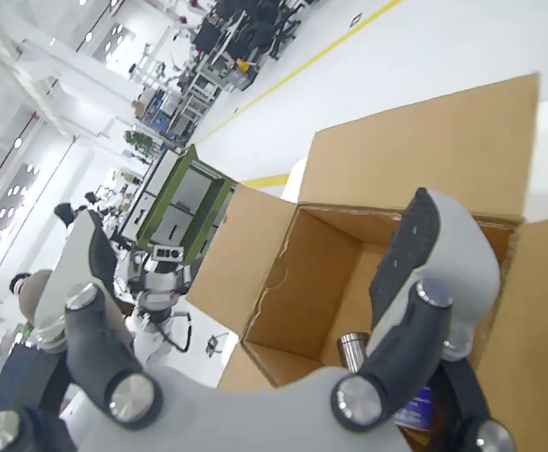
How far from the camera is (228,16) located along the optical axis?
3.57 metres

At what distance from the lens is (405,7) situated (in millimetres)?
1950

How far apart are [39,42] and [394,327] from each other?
6.54 meters

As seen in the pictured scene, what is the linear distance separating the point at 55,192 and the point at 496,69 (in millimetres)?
6881

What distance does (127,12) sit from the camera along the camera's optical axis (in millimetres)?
5236

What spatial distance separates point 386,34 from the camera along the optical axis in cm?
200.6

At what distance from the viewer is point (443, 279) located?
0.08 m

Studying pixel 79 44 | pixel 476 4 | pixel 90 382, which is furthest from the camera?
pixel 79 44

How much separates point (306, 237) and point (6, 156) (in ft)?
24.08

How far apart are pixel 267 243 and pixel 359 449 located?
0.47 meters

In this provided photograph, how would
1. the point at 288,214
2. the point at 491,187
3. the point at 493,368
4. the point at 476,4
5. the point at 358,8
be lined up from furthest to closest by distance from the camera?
1. the point at 358,8
2. the point at 476,4
3. the point at 288,214
4. the point at 491,187
5. the point at 493,368

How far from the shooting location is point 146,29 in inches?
210.33

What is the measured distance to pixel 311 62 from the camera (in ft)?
9.51

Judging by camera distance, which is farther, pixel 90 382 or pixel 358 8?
pixel 358 8

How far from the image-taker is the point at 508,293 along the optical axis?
20.7cm

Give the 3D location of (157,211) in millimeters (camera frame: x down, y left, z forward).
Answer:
(-81, 691, 1715)

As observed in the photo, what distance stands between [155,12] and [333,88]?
17.091 feet

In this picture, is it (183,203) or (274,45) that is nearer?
(183,203)

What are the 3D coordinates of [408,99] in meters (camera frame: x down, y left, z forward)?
(-0.693, -0.736, 1.582)

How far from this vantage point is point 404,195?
1.013 feet

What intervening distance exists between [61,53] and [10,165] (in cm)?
250.1

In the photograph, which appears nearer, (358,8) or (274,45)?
(358,8)

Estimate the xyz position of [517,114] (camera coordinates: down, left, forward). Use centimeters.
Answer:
(-8.7, -19.3, 22.6)
